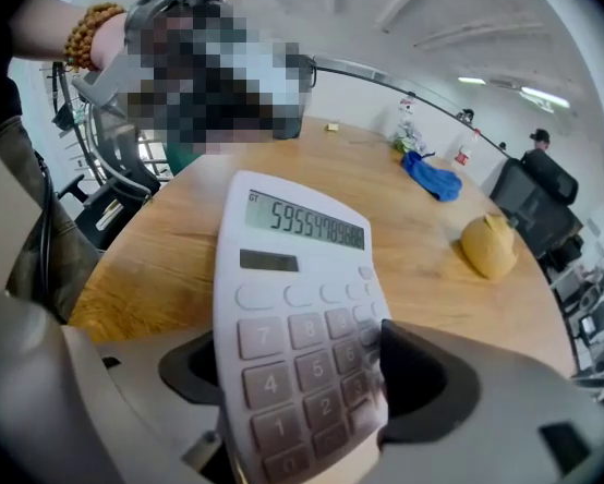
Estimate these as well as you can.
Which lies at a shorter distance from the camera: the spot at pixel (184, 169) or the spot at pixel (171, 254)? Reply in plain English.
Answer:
Of the spot at pixel (184, 169) and the spot at pixel (171, 254), nearest the camera position is the spot at pixel (171, 254).
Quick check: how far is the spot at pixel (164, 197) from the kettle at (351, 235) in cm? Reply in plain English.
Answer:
This photo doesn't show any kettle.
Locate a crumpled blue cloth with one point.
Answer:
(432, 177)
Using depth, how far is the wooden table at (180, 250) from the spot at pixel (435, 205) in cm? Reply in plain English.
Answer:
A straight line from the wooden table at (180, 250) to the spot at pixel (435, 205) would be 40.9cm long.
